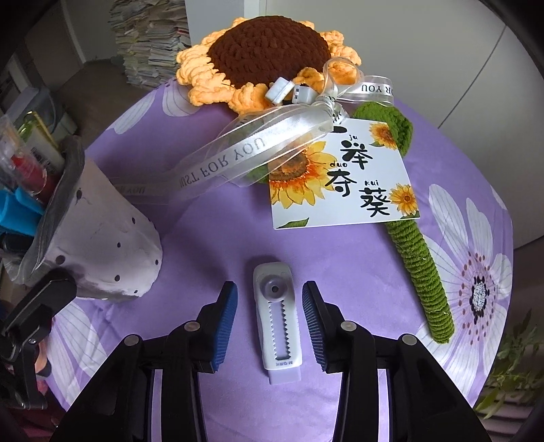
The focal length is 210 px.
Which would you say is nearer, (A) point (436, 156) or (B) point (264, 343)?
(B) point (264, 343)

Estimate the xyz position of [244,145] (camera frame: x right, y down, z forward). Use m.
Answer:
(-0.015, -0.051, 0.114)

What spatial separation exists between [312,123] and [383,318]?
0.480 ft

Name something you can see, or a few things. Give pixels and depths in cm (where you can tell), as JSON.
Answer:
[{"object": "white retractable utility knife", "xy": [279, 323], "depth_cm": 11.8}, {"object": "purple floral tablecloth", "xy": [204, 238], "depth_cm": 14.4}, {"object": "gift card", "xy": [343, 173], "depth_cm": 13.4}, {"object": "green stem", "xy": [422, 265], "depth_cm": 12.4}, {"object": "crocheted sunflower", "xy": [269, 51]}]

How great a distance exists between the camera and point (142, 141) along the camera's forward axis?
173mm

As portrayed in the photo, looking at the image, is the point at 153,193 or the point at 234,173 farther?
the point at 153,193

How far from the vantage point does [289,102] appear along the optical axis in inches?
5.65

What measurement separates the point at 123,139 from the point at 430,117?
60.8 centimetres

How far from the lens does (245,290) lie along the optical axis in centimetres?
13.5

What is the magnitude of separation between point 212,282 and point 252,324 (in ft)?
0.126

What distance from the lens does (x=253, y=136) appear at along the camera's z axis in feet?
0.369

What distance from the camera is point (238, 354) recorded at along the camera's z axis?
4.76 inches

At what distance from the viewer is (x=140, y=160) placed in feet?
0.542

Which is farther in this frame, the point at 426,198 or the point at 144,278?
the point at 426,198

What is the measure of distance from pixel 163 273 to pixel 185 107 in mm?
179

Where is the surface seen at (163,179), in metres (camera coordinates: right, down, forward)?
(-0.091, -0.046, 0.159)

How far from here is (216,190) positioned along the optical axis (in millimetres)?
157

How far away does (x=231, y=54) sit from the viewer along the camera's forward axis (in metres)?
0.142
